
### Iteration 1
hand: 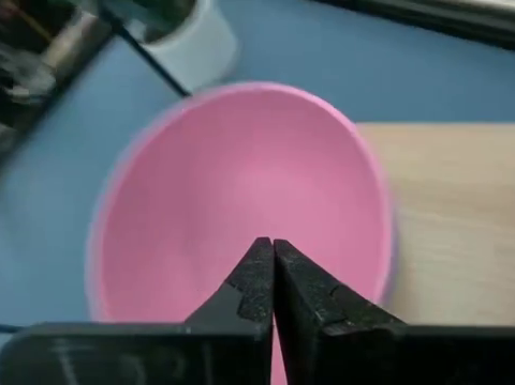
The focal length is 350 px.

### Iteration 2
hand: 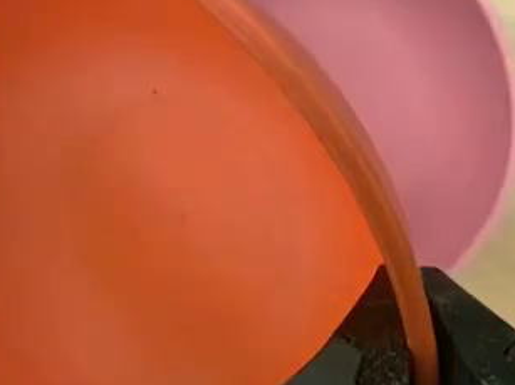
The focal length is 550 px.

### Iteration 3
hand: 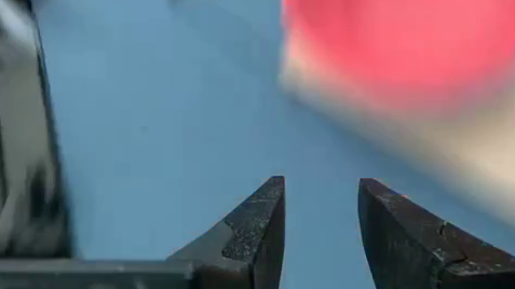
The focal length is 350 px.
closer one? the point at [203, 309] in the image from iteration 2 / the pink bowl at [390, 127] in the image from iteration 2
the point at [203, 309] in the image from iteration 2

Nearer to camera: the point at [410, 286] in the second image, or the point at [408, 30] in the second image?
the point at [410, 286] in the second image

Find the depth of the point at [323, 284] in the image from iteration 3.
12.2 inches

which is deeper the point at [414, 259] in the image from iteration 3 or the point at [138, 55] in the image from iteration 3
the point at [138, 55] in the image from iteration 3

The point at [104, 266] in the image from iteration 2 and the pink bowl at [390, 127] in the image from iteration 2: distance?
6.3 inches

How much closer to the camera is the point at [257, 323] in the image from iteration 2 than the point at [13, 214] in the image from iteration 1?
14.1 inches

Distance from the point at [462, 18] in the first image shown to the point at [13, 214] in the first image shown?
24.0 inches

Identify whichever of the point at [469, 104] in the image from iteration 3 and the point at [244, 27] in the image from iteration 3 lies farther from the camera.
the point at [244, 27] in the image from iteration 3

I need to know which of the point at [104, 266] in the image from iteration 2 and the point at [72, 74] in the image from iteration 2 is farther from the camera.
the point at [104, 266] in the image from iteration 2

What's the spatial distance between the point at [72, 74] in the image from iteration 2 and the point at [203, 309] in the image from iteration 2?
2.6 inches

